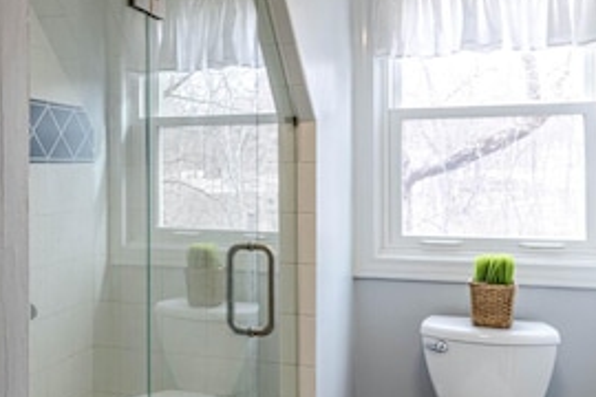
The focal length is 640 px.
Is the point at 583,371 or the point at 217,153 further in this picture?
the point at 583,371

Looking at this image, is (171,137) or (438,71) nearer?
(171,137)

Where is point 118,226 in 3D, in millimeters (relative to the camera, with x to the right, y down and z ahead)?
(-395, 62, 1390)

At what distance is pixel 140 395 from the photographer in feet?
4.61

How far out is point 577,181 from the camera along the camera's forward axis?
2.50 metres

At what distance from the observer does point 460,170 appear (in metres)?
2.61

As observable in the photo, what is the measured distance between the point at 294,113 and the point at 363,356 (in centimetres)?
112

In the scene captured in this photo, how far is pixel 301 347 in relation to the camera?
2.02 metres

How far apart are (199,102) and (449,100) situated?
1.36 meters

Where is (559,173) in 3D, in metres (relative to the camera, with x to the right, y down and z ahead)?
(1.02, -0.10, 2.51)

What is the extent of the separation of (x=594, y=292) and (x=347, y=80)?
4.08 ft

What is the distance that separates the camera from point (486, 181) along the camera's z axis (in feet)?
8.47

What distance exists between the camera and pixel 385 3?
259 centimetres

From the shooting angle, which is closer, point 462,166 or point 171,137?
point 171,137

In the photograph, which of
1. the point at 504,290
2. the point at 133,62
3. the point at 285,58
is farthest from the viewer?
the point at 504,290

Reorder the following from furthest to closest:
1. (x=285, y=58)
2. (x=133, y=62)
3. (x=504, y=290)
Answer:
(x=504, y=290) > (x=285, y=58) > (x=133, y=62)

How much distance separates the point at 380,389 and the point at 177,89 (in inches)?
63.9

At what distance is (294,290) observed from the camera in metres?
2.03

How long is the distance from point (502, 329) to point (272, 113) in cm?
115

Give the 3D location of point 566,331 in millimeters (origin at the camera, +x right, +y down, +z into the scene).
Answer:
(1019, 510, 2429)

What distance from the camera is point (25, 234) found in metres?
0.69

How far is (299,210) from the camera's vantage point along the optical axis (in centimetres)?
205

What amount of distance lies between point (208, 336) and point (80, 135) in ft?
1.97
